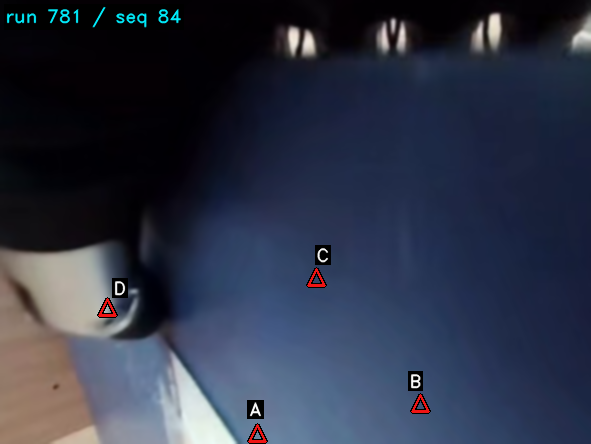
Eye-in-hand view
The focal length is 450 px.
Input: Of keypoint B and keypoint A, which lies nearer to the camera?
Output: Keypoint B
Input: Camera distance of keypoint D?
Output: 88 mm
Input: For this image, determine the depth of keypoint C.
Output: 62 mm
